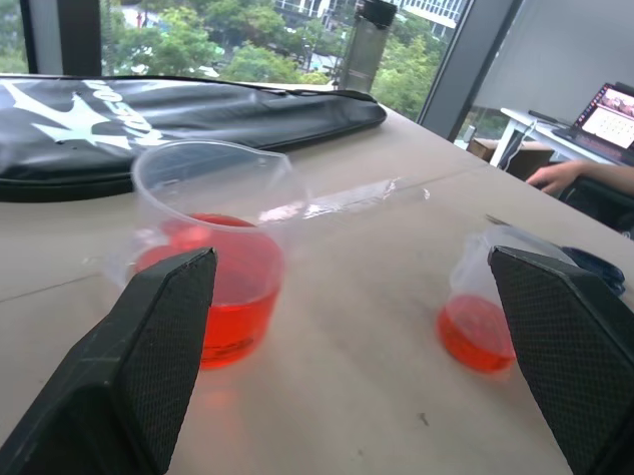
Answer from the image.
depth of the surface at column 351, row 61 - 73.1cm.
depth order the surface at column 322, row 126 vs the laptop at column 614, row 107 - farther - The laptop at column 614, row 107.
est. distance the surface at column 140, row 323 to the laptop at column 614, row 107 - 164.9cm.
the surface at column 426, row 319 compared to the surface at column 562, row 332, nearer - The surface at column 562, row 332.
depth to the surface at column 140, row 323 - 6.4cm.
